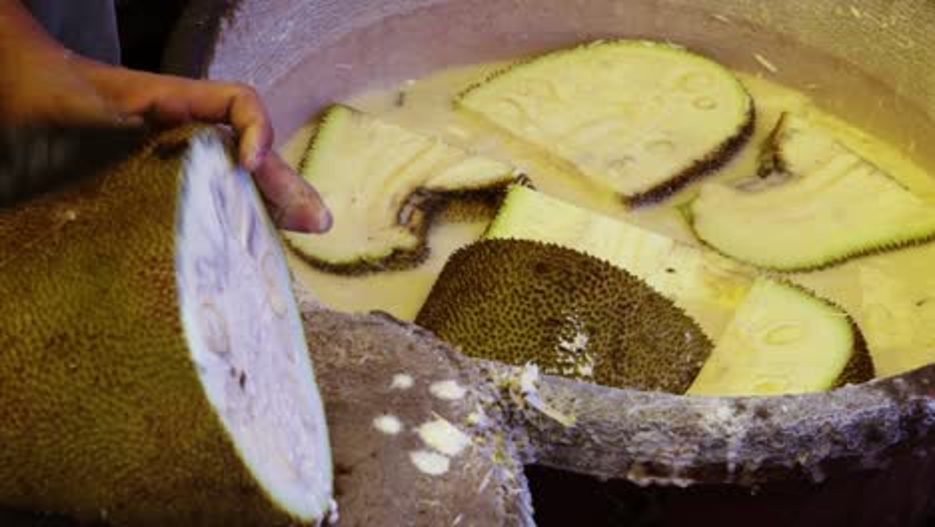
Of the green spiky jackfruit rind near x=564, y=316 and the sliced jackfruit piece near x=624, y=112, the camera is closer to the green spiky jackfruit rind.
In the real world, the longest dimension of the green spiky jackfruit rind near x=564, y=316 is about 15.9 cm.
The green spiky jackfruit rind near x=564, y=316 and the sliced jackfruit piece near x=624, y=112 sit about 29.1 cm from each other.
